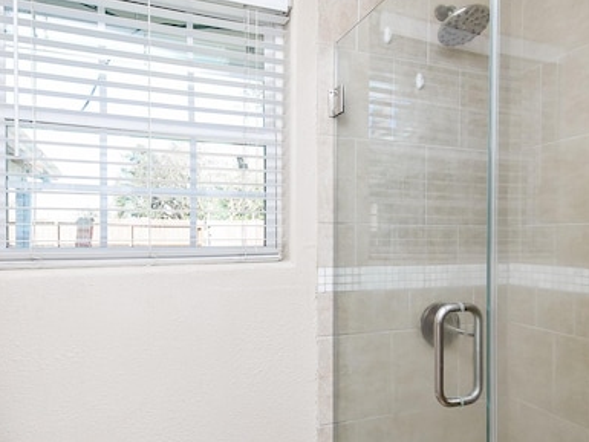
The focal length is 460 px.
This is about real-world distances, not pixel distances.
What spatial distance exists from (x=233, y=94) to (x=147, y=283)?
67 centimetres

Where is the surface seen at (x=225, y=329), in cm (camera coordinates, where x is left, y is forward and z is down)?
(22, 144, 34)

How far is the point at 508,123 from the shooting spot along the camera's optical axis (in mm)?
1093

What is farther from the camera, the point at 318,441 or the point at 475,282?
the point at 318,441

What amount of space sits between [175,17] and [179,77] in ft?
0.60

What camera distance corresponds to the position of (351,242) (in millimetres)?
1535

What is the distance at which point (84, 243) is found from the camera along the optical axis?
1.36 metres

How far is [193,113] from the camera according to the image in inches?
59.0

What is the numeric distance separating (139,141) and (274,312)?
2.25 feet

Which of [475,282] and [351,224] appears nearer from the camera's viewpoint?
[475,282]

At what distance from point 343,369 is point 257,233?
549 millimetres

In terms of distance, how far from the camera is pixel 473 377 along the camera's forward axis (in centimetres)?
110

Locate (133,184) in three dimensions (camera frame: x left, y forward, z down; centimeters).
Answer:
(49, 141, -11)

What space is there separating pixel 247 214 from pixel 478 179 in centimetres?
74

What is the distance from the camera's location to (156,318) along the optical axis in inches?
53.7

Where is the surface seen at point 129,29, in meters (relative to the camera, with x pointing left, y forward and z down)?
(0.50, 1.44, -0.58)

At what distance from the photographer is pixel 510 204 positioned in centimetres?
109

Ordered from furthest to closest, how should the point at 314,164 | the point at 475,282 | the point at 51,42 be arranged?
the point at 314,164
the point at 51,42
the point at 475,282

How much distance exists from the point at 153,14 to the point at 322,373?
128 cm

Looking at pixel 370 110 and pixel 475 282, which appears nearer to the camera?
pixel 475 282

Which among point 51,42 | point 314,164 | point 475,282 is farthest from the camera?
point 314,164

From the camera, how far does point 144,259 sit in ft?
4.58

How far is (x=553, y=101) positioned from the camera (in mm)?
1042
